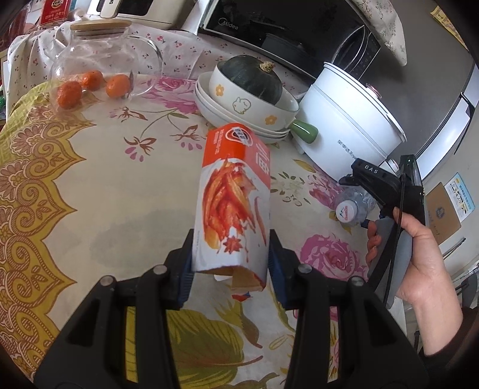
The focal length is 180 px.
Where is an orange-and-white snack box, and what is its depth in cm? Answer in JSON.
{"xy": [235, 200], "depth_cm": 9.3}
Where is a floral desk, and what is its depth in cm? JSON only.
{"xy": [99, 191], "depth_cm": 13.3}
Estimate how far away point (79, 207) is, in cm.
11.6
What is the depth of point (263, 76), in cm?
21.3
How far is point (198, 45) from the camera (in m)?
0.275
